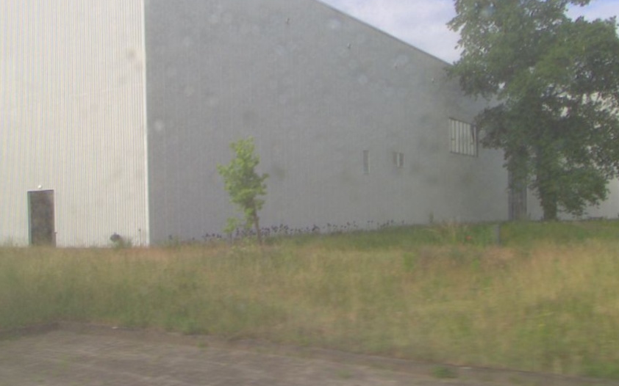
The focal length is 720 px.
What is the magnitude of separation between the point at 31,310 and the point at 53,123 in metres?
27.5

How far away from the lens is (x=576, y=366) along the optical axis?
677cm

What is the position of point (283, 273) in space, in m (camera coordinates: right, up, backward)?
(-0.50, -1.45, -13.50)

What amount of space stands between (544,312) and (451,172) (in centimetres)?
5915

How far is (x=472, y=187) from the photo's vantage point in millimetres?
72992

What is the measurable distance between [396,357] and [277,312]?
2.33 m

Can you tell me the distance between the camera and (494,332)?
8204 millimetres

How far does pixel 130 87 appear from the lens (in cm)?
3230

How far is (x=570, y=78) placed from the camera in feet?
187

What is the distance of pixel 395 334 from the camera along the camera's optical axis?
799cm

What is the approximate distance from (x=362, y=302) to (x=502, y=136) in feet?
187

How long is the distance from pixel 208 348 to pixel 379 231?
1536 inches

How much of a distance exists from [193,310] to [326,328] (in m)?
1.74

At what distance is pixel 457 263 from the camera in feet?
47.5

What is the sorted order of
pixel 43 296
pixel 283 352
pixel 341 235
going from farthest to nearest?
pixel 341 235 > pixel 43 296 > pixel 283 352

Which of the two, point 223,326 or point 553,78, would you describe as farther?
point 553,78

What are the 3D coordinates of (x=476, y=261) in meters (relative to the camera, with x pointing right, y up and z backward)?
(3.04, -1.23, -13.78)

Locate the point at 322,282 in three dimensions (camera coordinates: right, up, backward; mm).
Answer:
(174, -1341, -11291)

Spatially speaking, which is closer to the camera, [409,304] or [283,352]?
[283,352]

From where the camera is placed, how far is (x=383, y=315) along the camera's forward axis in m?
9.45

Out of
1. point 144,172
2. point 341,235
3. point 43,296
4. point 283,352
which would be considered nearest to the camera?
point 283,352

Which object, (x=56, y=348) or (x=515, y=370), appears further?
(x=56, y=348)

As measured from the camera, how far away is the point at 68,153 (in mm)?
34323
